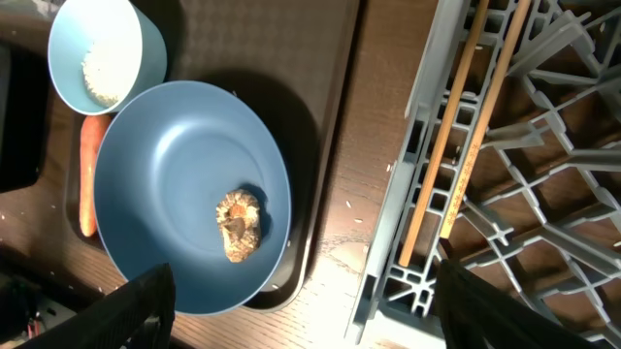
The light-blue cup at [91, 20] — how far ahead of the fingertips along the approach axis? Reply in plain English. Only counting the approach direction, the light-blue cup at [91, 20] is forward of the fingertip plane by 27.8 cm.
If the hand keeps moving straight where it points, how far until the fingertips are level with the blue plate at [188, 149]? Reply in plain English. Looking down the gripper's axis, the fingertips are behind the blue plate at [188, 149] by 22.2 cm.
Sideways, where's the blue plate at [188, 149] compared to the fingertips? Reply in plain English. The lateral offset of the blue plate at [188, 149] from the gripper fingertips is 12.0 cm left.
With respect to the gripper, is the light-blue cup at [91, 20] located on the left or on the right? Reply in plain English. Horizontally, the light-blue cup at [91, 20] is offset from the gripper to the left.
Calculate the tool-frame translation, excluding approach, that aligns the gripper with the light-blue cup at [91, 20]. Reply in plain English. The alignment correction needed for the light-blue cup at [91, 20] in gripper coordinates is 22.0 cm left and 8.0 cm up.
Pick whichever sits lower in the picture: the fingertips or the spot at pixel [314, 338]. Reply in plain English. In the picture, the spot at pixel [314, 338] appears lower than the fingertips.
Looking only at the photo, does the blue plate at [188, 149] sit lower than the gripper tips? No.
